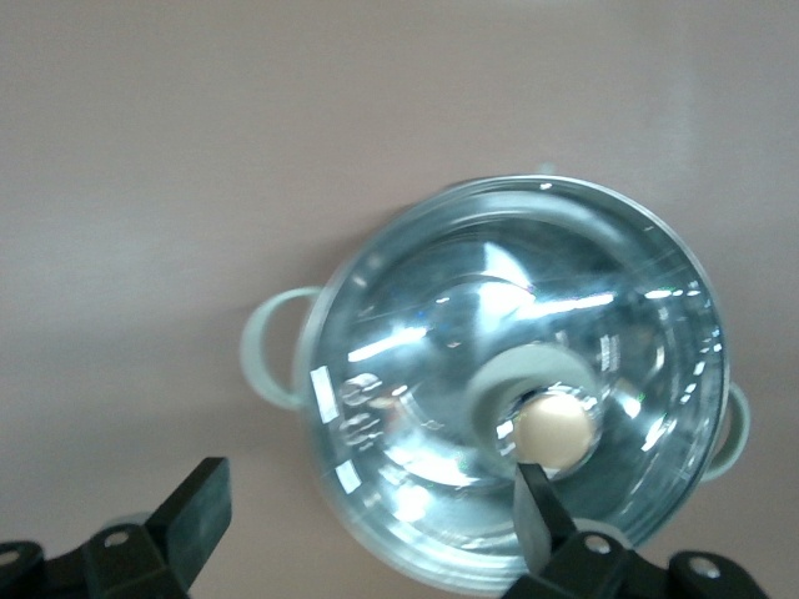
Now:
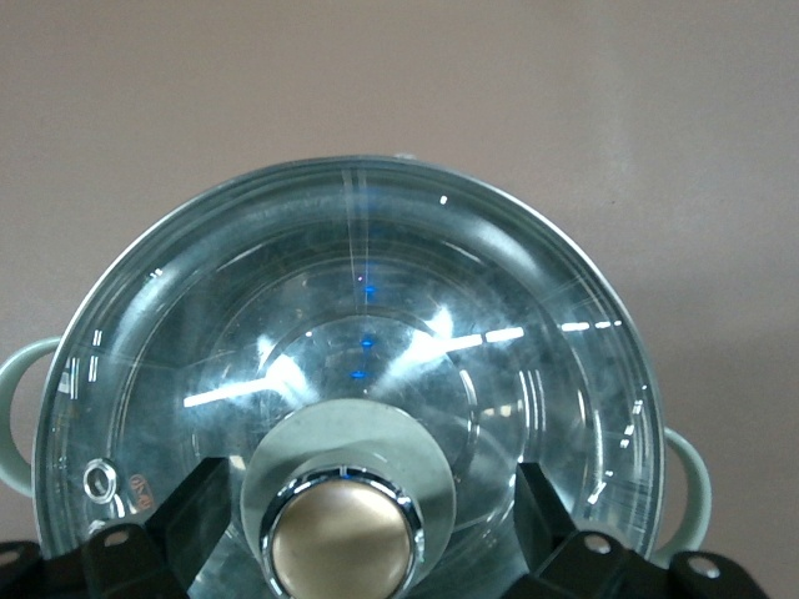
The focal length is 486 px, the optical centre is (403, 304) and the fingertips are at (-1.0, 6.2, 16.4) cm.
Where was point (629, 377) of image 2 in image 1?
[703, 329]
